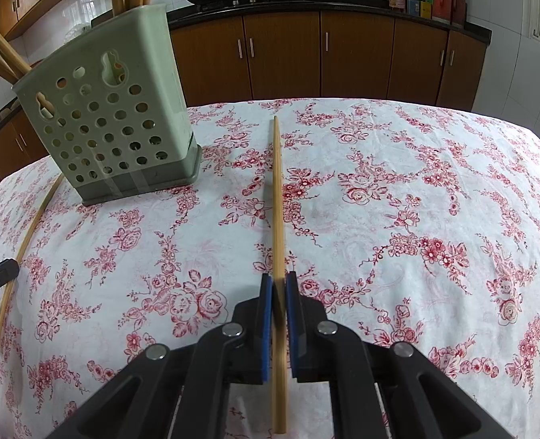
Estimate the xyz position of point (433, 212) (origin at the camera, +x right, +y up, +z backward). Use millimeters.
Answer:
(116, 5, -148)

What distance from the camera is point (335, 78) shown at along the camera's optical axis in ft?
3.64

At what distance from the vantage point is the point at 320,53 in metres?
1.00

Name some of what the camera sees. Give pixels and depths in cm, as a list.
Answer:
- green holder [113, 120]: 13.4 cm

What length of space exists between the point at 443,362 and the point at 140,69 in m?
0.23

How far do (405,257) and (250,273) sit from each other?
0.09 metres

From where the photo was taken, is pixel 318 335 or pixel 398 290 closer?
pixel 318 335

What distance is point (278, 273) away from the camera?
12.7 cm

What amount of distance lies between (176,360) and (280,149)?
176mm

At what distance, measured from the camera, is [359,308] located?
11.2 cm

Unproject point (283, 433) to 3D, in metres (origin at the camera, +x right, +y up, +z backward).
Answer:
(0.005, -0.091, -0.075)

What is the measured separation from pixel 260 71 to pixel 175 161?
1146 mm

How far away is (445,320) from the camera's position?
98 millimetres

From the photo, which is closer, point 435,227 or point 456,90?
point 435,227

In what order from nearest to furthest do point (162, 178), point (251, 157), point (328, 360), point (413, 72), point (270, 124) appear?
1. point (328, 360)
2. point (162, 178)
3. point (251, 157)
4. point (270, 124)
5. point (413, 72)

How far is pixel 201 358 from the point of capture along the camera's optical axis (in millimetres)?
58

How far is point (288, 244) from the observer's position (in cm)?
14.2

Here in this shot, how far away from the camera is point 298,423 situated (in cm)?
7.9
